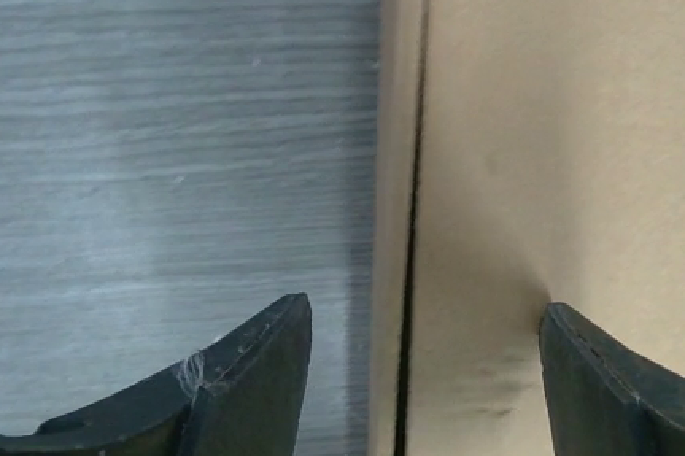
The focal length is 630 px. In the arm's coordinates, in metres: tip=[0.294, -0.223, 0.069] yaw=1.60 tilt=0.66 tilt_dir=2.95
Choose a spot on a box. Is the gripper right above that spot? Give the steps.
Box: pixel (661, 132)
Where the gripper would land: (419, 305)
Error right in the picture: about 0.053 m
Error up in the picture: about 0.041 m
Picture right, in the arm's axes = (cos(yaw), sin(yaw)) = (cos(1.60), sin(1.60)) = (-0.029, 1.000)
Picture up, in the arm's axes = (-sin(yaw), cos(yaw)) = (-1.000, -0.029)
Move = error right * picture right + error up * picture up = 0.053 * (-0.029, 1.000) + 0.041 * (-1.000, -0.029) = (-0.043, 0.052) m
Goal = tip + move = (0.294, -0.223) + (-0.043, 0.052) = (0.251, -0.171) m
Length of the move = sqrt((-0.043)^2 + 0.052^2) = 0.067 m
Lined up (within 0.02 m)? 0.067 >= 0.02, so no
